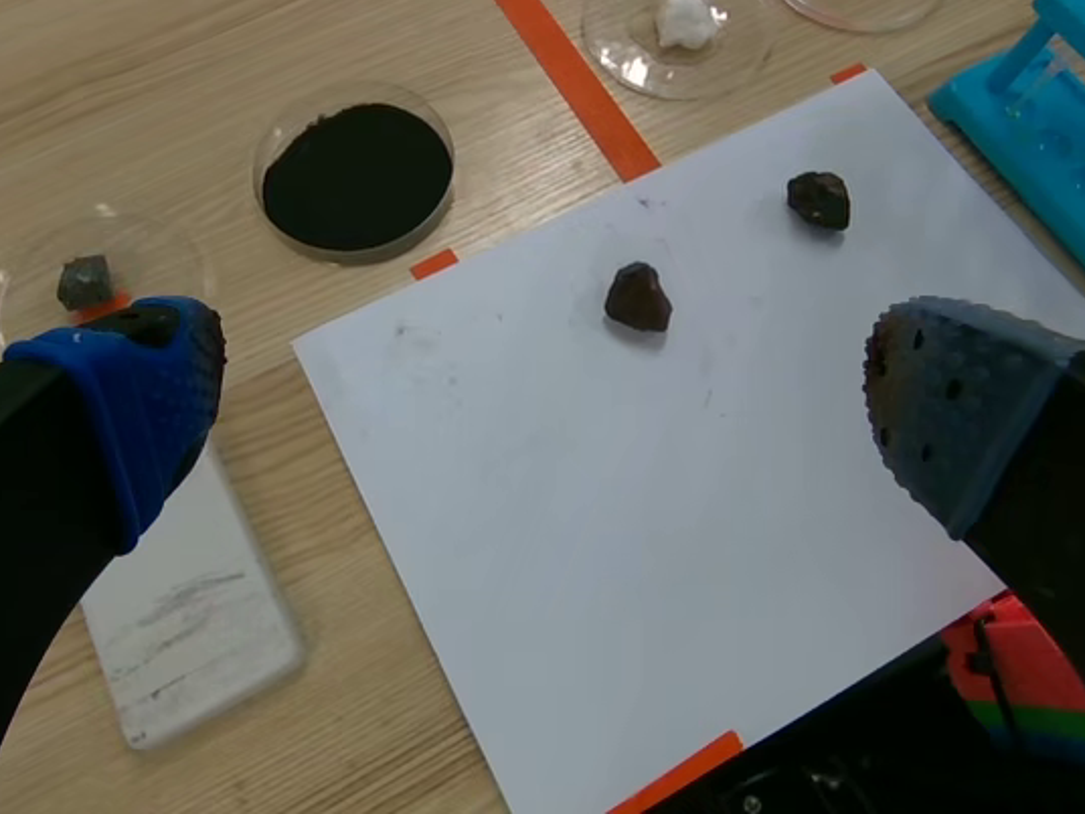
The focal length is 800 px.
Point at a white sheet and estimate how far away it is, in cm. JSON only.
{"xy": [634, 531], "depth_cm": 29.4}
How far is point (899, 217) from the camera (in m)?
0.34
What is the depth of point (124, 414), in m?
0.09
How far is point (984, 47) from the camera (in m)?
0.38
